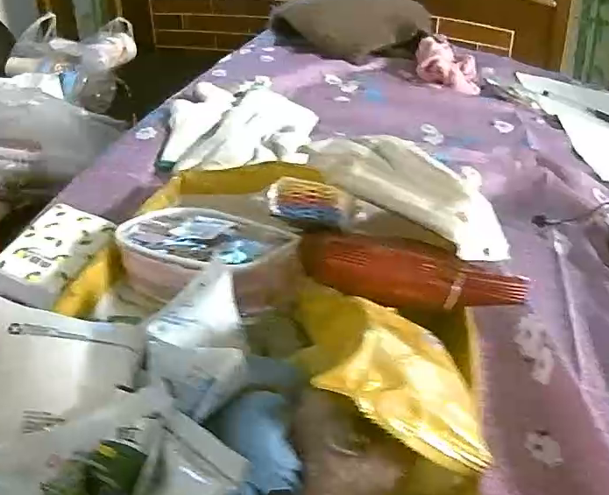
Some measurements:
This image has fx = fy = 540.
1. Can you tell how far pixel (81, 357) is from the camera? Use a full sentence.
Pixel (81, 357) lies at roughly 0.213 meters from the camera.
2. Less than 0.087 meters from the camera: is that where pixel (196, 357) is? Reply YES or NO.
NO
3. Give me the range from the camera to pixel (592, 196). Use a full sentence.
From the look of it, pixel (592, 196) is 0.477 meters from the camera.
4. Which object lies further away from the lens, pixel (511, 434) or pixel (587, 128)? Use a full sentence.
Between pixel (511, 434) and pixel (587, 128), the object deeper in the scene is pixel (587, 128).
5. Which is closest to the camera between pixel (15, 107) and pixel (215, 158)? Use a full sentence.
Out of pixel (15, 107) and pixel (215, 158), closest to the camera is pixel (215, 158).
6. How much distance lies between pixel (15, 107) and pixel (81, 357), point to point? Use a full sentence.
The direct distance between pixel (15, 107) and pixel (81, 357) works out to 0.818 meters.
7. Q: distance between pixel (511, 434) and pixel (587, 128)? Use a full sentence.
The segment joining pixel (511, 434) and pixel (587, 128) has a length of 0.541 meters.
